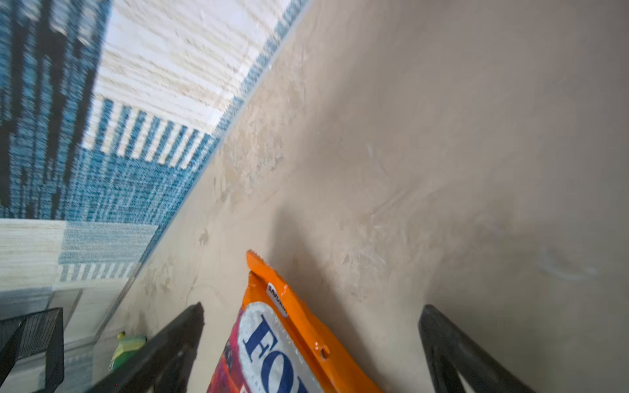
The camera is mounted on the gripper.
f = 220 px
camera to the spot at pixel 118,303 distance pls 51.1 cm.
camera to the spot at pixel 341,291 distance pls 13.5 cm.
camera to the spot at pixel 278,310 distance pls 13.7 cm.
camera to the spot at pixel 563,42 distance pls 8.4 cm.
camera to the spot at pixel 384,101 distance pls 12.8 cm.
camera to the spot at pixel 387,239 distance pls 11.9 cm.
